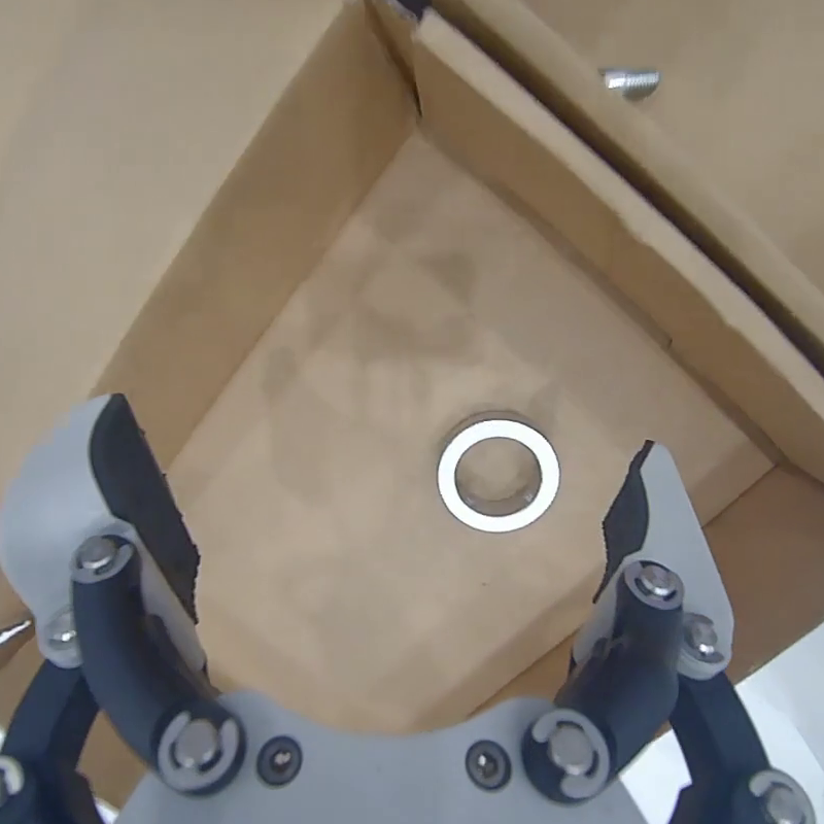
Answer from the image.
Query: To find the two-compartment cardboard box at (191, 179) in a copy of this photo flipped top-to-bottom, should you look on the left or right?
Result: Left
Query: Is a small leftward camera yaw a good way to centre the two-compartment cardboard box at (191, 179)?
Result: Yes
